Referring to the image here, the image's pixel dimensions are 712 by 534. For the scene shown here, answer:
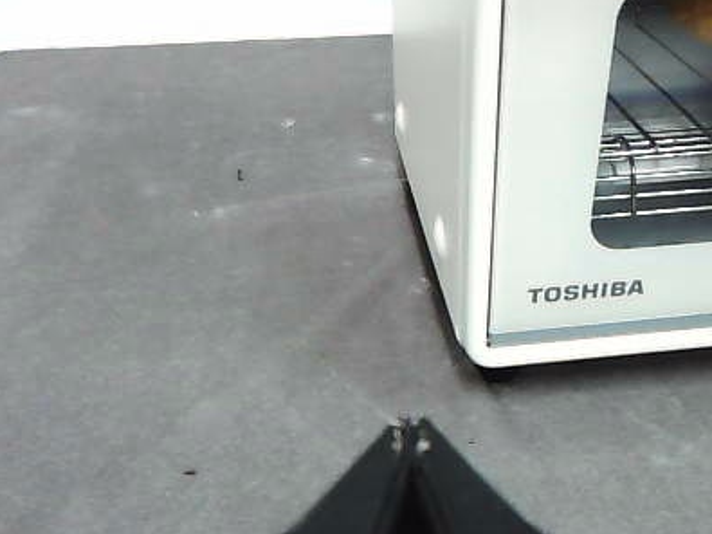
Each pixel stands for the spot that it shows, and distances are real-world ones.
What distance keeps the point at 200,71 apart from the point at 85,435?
403mm

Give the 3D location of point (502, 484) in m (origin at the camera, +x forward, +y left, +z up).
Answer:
(0.272, -0.049, -0.073)

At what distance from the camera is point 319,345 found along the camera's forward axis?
340 mm

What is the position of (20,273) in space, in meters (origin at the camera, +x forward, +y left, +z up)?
(0.398, 0.157, -0.003)

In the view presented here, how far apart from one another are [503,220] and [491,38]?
0.06m

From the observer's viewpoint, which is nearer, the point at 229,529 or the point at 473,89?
the point at 473,89

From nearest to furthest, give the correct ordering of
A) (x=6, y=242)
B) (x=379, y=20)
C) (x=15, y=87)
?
1. (x=6, y=242)
2. (x=15, y=87)
3. (x=379, y=20)

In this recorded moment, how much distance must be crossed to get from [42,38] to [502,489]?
57.5 cm

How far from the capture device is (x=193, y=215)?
43.9 centimetres

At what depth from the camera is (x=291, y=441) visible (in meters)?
0.29

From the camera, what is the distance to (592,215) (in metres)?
0.26

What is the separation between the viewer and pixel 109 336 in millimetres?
352

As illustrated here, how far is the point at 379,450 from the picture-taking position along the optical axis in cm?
11.5

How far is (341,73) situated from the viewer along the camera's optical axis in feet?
2.06

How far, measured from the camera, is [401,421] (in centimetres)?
29.9

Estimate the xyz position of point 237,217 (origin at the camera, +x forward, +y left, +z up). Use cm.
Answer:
(43.5, 6.2, 2.6)

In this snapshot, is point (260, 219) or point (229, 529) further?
point (260, 219)

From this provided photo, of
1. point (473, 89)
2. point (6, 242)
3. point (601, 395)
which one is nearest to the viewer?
point (473, 89)

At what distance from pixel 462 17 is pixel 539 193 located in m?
0.06

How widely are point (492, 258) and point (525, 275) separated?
1.3 cm

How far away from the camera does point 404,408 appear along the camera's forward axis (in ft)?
1.00

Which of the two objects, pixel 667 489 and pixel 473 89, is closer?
pixel 473 89

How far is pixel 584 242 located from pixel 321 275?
152 millimetres
